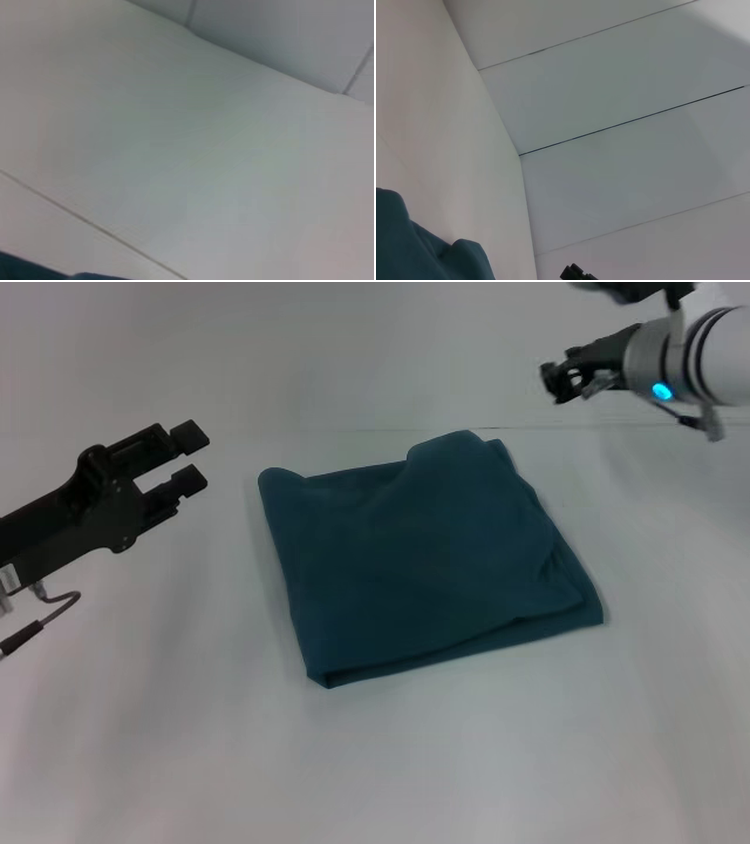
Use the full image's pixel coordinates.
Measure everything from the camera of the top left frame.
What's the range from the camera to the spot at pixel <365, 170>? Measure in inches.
22.5 inches

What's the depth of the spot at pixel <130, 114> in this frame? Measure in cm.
52.3 centimetres

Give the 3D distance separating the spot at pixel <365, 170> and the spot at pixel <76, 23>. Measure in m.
0.603 metres

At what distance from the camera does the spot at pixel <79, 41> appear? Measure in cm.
66.4 centimetres

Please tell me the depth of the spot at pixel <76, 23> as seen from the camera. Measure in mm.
721 millimetres

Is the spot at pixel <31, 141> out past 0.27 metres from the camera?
yes

